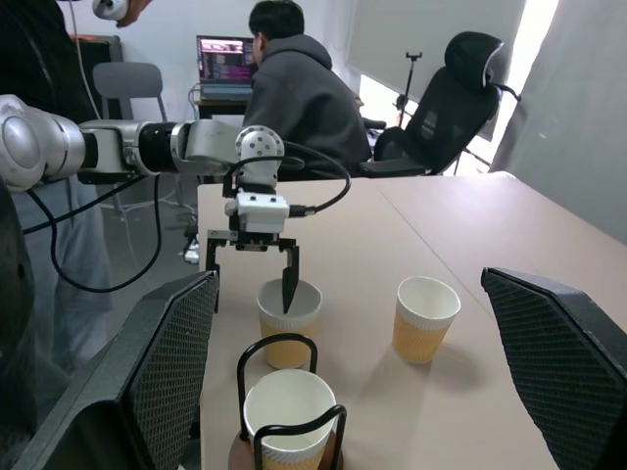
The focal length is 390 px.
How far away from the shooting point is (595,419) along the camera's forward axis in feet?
0.215

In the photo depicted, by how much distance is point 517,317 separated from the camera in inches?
3.49

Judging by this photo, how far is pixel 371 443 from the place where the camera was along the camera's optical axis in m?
0.375

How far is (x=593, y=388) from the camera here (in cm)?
6.5

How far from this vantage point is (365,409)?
406 millimetres

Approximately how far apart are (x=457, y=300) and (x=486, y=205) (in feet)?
1.685

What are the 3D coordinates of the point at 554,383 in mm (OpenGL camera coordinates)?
(49, -29, -75)

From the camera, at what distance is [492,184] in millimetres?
970

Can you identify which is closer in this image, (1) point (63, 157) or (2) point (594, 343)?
(2) point (594, 343)

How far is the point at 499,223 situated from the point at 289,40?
880 millimetres

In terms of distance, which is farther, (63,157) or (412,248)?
(412,248)

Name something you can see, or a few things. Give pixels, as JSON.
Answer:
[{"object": "black office chair", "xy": [446, 93]}, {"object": "person", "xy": [294, 97]}]

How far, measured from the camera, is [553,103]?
3.189ft

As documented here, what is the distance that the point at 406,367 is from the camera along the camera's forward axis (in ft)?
1.499

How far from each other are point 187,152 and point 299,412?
0.286 metres

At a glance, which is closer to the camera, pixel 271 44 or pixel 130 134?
pixel 130 134

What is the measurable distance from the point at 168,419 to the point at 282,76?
47.86 inches

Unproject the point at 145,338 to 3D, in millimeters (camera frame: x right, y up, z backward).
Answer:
(-28, -18, -67)
